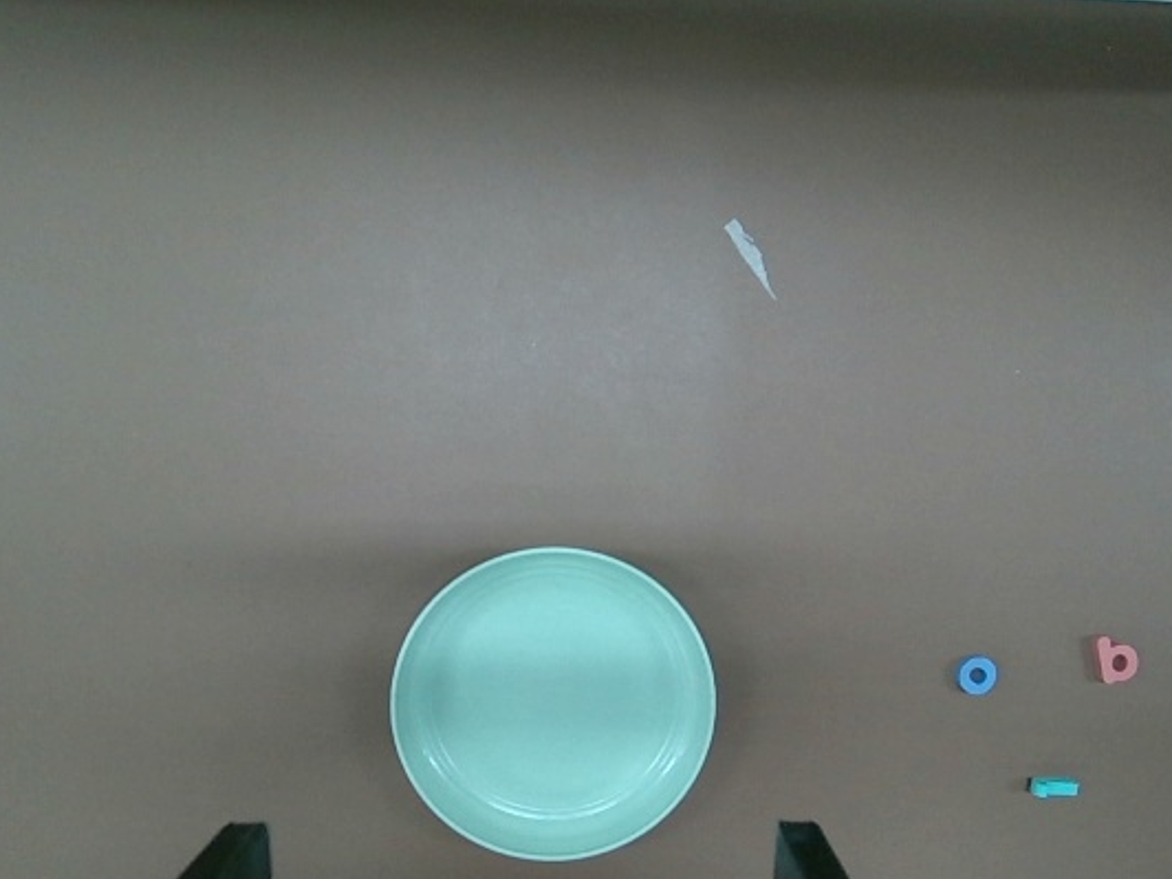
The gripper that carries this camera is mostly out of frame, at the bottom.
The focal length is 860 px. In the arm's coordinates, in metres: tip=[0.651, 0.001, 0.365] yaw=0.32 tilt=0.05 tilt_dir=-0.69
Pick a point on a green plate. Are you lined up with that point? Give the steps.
Green plate: at (556, 679)
Going straight down, the gripper lands at: (546, 536)
Offset right in the image ≈ 0.005 m
Offset up in the image ≈ -0.091 m
Image right, in the arm's axes = (cos(yaw), sin(yaw)) = (cos(0.32), sin(0.32)) = (0.949, 0.315)
Image up, in the arm's axes = (-sin(yaw), cos(yaw)) = (-0.315, 0.949)
Move = offset right * image right + offset up * image up = 0.005 * (0.949, 0.315) + (-0.091) * (-0.315, 0.949) = (0.033, -0.085) m
Goal = tip + move = (0.651, 0.001) + (0.033, -0.085) = (0.684, -0.084) m
Distance to move = sqrt(0.033^2 + (-0.085)^2) = 0.091 m
Lined up (within 0.02 m)? 0.091 >= 0.02, so no
